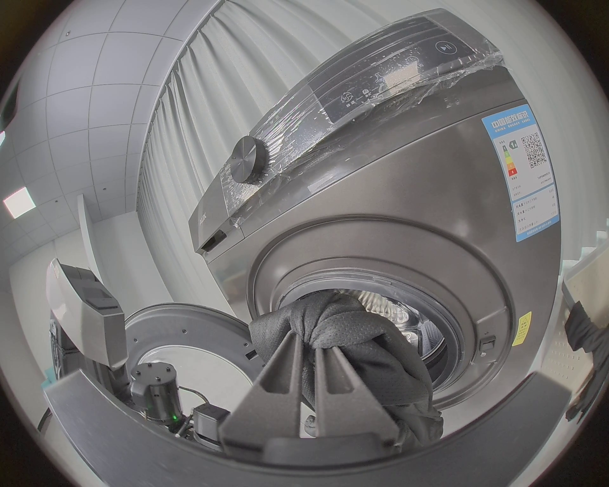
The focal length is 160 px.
<question>Can you tell how far the garment at pixel (361, 336) is from the camera?</question>
<answer>7.2 cm</answer>
<question>What's farther from the viewpoint: the spot at pixel (259, 271) or the spot at pixel (297, 256)?</question>
<answer>the spot at pixel (259, 271)</answer>
<question>Please report the distance between the lens and the spot at pixel (264, 291).</question>
<answer>30.0 cm</answer>
<question>The spot at pixel (251, 372) or the spot at pixel (272, 255): which one is nearer the camera?</question>
<answer>the spot at pixel (272, 255)</answer>
<question>What is the depth value of the spot at pixel (278, 278)?</question>
<answer>26.4 cm</answer>
